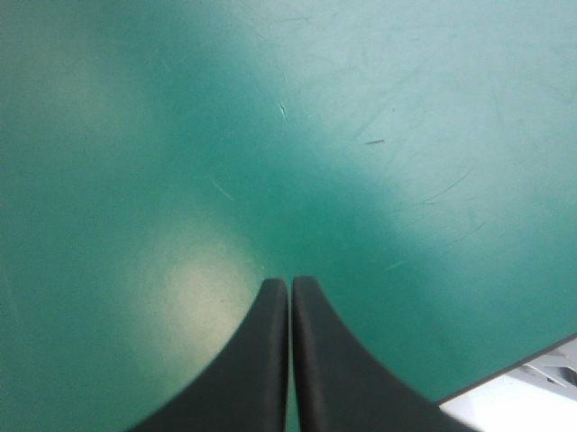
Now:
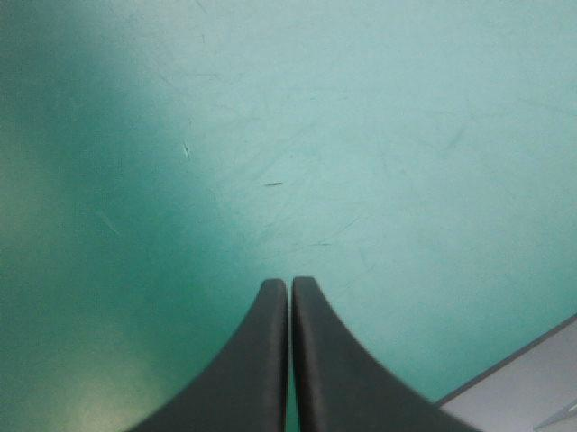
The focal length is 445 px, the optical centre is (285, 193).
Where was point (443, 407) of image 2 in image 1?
[546, 354]
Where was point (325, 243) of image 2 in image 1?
[430, 202]
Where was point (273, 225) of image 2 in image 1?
[376, 185]
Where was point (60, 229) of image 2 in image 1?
[175, 194]
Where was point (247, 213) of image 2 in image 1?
[349, 174]
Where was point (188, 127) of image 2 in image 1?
[282, 83]
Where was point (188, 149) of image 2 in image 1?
[284, 108]
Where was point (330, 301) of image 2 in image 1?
[436, 259]
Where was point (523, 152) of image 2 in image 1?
out of view
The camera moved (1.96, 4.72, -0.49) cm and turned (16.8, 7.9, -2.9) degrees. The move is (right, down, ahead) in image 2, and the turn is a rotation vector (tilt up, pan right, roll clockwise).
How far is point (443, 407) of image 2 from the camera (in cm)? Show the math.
Same point in image 1: (546, 354)
Lens distortion: small
Corrected for the turn = (546, 354) rotated by (-16.8, -7.9, 2.9) degrees = (492, 519)
Disparity in y = 519 - 407 = 112 px
Pixels from centre = 519 - 193 = 326 px
Depth = (focal length * move down - pixels from centre * move ahead) / disparity = (445 * 4.72 - 326 * (-0.49)) / 112 = (2100.4 - (-159.74)) / 112 = 2260.14 / 112 = 20.2 cm
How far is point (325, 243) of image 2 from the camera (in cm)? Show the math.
Same point in image 1: (430, 202)
Lens distortion: small
Corrected for the turn = (430, 202) rotated by (-16.8, -7.9, 2.9) degrees = (366, 341)
Disparity in y = 341 - 243 = 98 px
Pixels from centre = 341 - 193 = 148 px
Depth = (focal length * move down - pixels from centre * move ahead) / disparity = (445 * 4.72 - 148 * (-0.49)) / 98 = (2100.4 - (-72.52)) / 98 = 2172.92 / 98 = 22.2 cm
